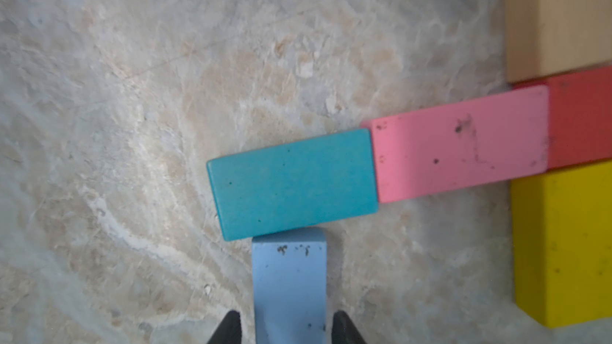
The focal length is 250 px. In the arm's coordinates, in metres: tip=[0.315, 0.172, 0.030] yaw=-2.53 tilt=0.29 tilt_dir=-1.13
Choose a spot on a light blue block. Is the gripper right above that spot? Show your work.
Light blue block: at (289, 307)
Spot straight below the gripper: (290, 317)
Gap right in the picture ≈ 0.000 m
Gap up in the picture ≈ 0.004 m
Picture right, in the arm's axes = (cos(yaw), sin(yaw)) = (cos(-2.53), sin(-2.53)) = (-0.819, -0.574)
Picture up, in the arm's axes = (-sin(yaw), cos(yaw)) = (0.574, -0.819)
Move = gap right × picture right + gap up × picture up = 0.000 × (-0.819, -0.574) + 0.004 × (0.574, -0.819) = (0.002, -0.003) m
New position = tip + move = (0.315, 0.172) + (0.002, -0.003) = (0.317, 0.169) m
Distance to move = √(0.002² + (-0.003)²) = 0.004 m
Lined up (within 0.02 m)? 0.004 < 0.02, so yes
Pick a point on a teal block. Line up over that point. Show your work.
Teal block: at (291, 184)
Spot straight below the gripper: (290, 317)
Gap right in the picture ≈ 0.000 m
Gap up in the picture ≈ 0.050 m
Picture right, in the arm's axes = (cos(yaw), sin(yaw)) = (cos(-2.53), sin(-2.53)) = (-0.819, -0.574)
Picture up, in the arm's axes = (-sin(yaw), cos(yaw)) = (0.574, -0.819)
Move = gap right × picture right + gap up × picture up = 0.000 × (-0.819, -0.574) + 0.050 × (0.574, -0.819) = (0.029, -0.041) m
New position = tip + move = (0.315, 0.172) + (0.029, -0.041) = (0.344, 0.131) m
Distance to move = √(0.029² + (-0.041)²) = 0.050 m
Lined up before moving (within 0.02 m)? 0.050 ≥ 0.02, so no
